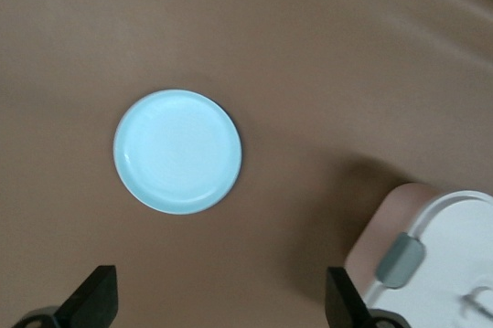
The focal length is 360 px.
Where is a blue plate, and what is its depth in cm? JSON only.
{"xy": [177, 152], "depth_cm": 53.4}
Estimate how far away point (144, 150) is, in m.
0.53
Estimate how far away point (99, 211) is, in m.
0.55
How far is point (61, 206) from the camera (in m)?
0.55
